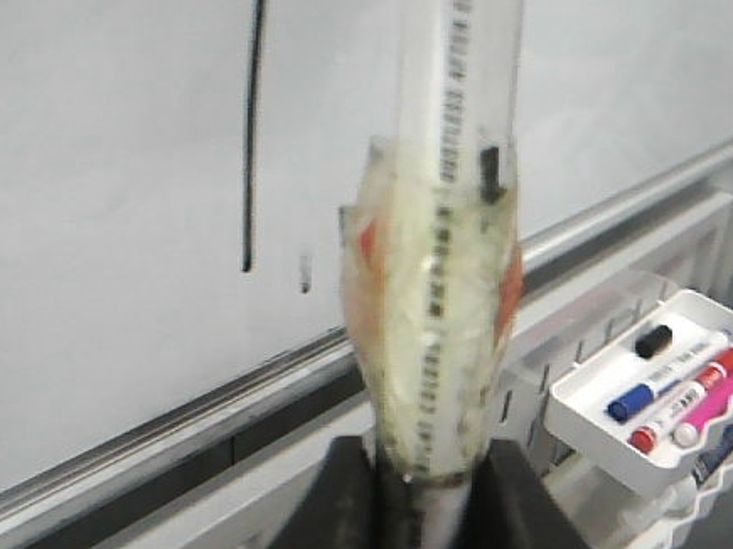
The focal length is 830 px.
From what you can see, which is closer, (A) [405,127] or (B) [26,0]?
(A) [405,127]

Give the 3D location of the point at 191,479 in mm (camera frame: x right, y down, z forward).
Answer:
(-60, 71, 295)

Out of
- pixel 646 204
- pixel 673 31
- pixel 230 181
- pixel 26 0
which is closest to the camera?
pixel 26 0

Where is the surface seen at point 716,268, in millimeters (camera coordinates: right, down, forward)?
(279, -5, 647)

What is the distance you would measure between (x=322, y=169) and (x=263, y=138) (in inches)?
1.13

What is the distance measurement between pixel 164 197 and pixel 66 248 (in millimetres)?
29

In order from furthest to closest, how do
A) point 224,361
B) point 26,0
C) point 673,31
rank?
point 673,31 > point 224,361 > point 26,0

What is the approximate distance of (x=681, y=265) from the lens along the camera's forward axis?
61.0 cm

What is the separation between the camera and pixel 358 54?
0.27 m

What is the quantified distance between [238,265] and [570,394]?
0.32 meters

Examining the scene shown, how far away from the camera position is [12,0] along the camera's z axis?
0.19 m

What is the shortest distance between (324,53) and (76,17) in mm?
80

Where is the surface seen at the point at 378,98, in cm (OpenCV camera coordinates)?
(0.4, -6.0, 28.1)

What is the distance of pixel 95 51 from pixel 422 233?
0.14 m

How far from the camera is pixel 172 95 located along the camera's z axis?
22.3 cm

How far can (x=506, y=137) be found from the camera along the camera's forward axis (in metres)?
0.10

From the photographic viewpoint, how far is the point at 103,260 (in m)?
0.23

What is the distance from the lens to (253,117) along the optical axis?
0.24 m

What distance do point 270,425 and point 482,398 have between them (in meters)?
0.21

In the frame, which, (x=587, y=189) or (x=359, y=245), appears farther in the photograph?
(x=587, y=189)

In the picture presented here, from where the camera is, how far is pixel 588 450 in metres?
0.50

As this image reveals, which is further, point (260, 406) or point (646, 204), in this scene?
point (646, 204)

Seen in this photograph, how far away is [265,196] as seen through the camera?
0.26 m
